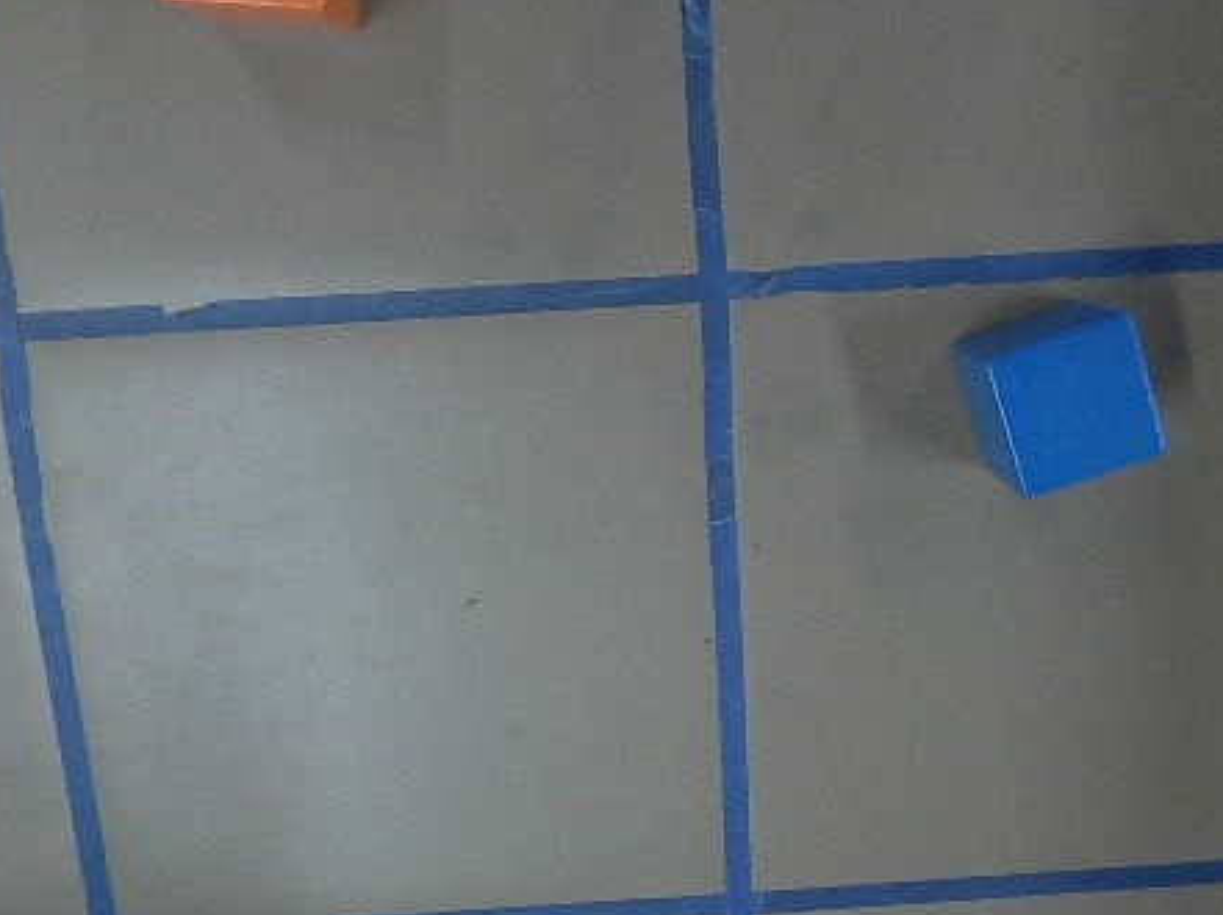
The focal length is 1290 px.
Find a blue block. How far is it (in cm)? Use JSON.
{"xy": [1060, 403], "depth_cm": 41.3}
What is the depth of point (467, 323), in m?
0.452
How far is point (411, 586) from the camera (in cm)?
47.3
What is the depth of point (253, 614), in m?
0.474
